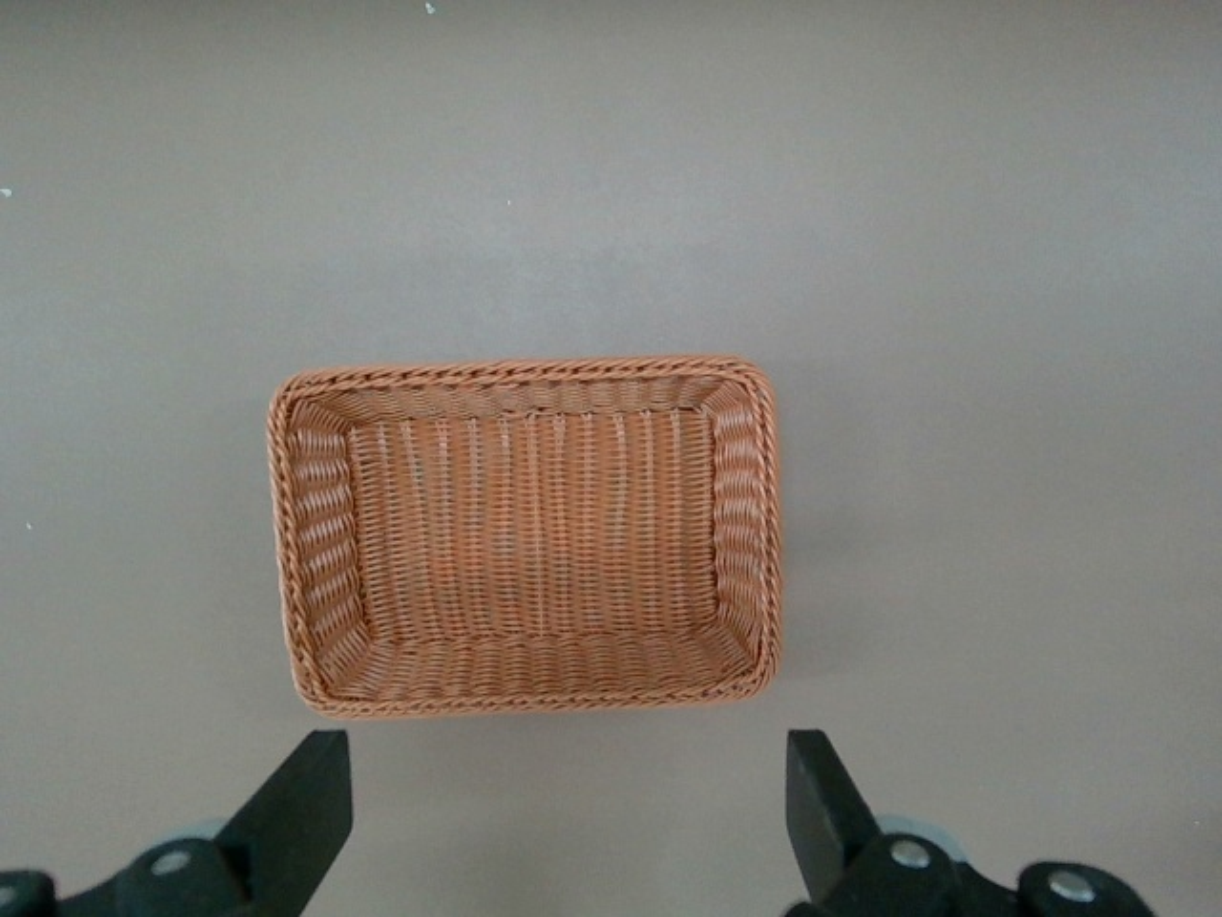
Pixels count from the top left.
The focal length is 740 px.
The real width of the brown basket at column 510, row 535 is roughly 338 millimetres.
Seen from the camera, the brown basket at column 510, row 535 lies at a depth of 564 millimetres.
